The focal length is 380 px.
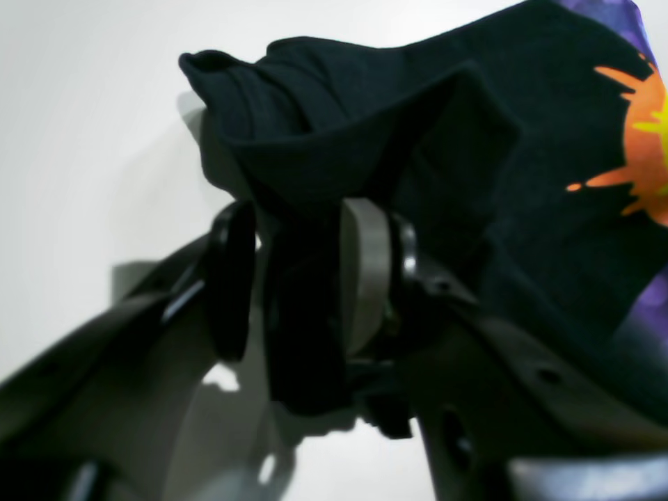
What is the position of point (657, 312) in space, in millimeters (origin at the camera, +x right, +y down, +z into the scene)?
(125, 24, 154)

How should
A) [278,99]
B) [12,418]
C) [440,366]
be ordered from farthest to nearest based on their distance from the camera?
[278,99] > [440,366] > [12,418]

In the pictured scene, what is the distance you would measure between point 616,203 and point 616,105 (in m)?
0.04

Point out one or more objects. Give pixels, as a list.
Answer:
- T-shirt (482, 173)

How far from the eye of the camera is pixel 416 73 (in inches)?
7.56

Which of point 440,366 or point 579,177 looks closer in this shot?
point 440,366

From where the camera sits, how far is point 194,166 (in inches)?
7.08

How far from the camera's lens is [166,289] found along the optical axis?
8.0 centimetres

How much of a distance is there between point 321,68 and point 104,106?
0.11 meters

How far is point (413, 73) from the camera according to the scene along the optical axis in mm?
192

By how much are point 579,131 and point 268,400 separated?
173mm

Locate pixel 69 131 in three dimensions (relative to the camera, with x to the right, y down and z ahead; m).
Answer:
(-0.128, -0.058, 0.174)

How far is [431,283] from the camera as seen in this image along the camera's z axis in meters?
0.09

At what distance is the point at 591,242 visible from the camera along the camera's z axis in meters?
0.16

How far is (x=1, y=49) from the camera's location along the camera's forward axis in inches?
7.02

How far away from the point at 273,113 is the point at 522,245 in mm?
117

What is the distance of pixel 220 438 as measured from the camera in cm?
15.4
